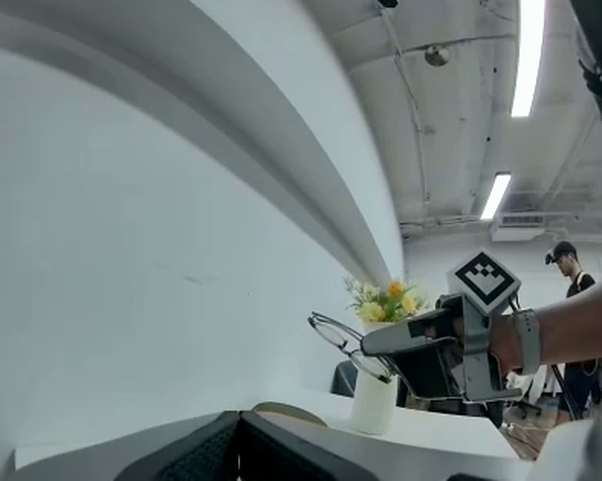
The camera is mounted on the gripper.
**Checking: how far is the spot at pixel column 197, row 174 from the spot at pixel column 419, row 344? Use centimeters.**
It comes to 49.3 centimeters.

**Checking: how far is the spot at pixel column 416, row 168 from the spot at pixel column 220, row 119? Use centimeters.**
It comes to 352.7 centimeters.

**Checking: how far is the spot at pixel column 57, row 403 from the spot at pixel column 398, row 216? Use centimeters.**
It comes to 521.6 centimeters.

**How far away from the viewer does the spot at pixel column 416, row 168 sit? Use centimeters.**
About 344.9 centimeters from the camera.

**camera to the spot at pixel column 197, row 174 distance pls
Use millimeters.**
469 millimeters, roughly.

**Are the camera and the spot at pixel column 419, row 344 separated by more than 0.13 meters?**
Yep.

